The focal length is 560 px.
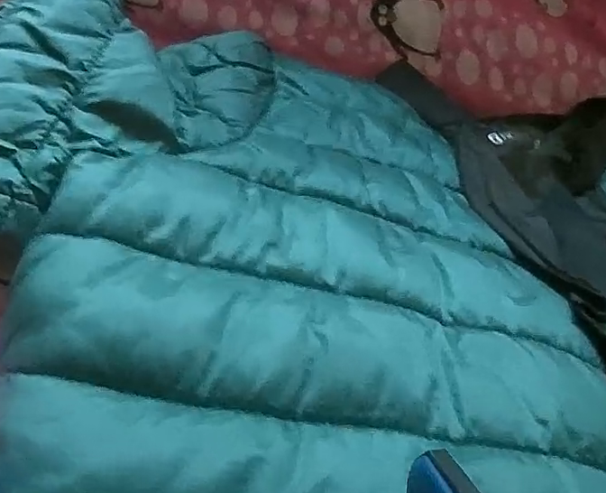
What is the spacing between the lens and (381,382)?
5.87 inches

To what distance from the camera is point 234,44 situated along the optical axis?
1.000 ft

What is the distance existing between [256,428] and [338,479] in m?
0.024

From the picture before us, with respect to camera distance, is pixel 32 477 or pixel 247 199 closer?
pixel 32 477

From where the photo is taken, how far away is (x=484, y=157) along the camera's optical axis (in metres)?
0.292

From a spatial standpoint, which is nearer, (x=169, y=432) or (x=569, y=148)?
(x=169, y=432)

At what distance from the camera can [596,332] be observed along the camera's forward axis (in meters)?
0.195

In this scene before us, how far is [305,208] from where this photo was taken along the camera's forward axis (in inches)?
7.95

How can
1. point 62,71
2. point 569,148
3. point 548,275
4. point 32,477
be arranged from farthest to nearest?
point 569,148 > point 548,275 > point 62,71 > point 32,477

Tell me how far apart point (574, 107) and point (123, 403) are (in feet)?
1.246

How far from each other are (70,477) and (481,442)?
10.8 centimetres

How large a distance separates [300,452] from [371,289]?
0.066m

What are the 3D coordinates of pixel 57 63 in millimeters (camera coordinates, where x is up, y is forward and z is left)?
(74, 193, 92)

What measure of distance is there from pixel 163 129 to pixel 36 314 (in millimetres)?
91

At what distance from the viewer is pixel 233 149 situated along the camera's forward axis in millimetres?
218

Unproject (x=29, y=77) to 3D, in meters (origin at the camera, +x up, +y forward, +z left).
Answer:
(0.067, 0.185, 0.099)

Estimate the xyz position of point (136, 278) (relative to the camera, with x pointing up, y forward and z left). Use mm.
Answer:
(-9, 149, 46)

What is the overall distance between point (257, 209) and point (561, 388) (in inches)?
4.67

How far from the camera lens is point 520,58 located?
1.199 ft

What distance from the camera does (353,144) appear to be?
26.4 centimetres

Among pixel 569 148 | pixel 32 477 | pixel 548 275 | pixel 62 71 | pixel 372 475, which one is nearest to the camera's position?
pixel 32 477

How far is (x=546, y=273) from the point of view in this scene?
0.218m

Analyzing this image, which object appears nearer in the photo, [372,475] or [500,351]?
[372,475]
